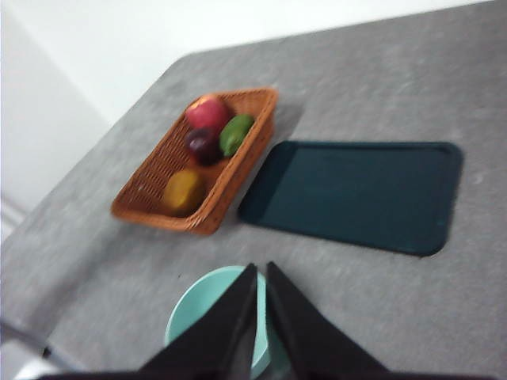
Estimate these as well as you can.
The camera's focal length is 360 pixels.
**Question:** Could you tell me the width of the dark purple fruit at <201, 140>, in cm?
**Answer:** 5.0 centimeters

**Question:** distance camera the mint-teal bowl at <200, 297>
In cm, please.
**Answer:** 39.2 centimeters

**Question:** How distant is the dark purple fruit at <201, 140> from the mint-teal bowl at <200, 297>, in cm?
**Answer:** 26.4 centimeters

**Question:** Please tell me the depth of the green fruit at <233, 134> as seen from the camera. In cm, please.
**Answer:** 55.2 centimeters

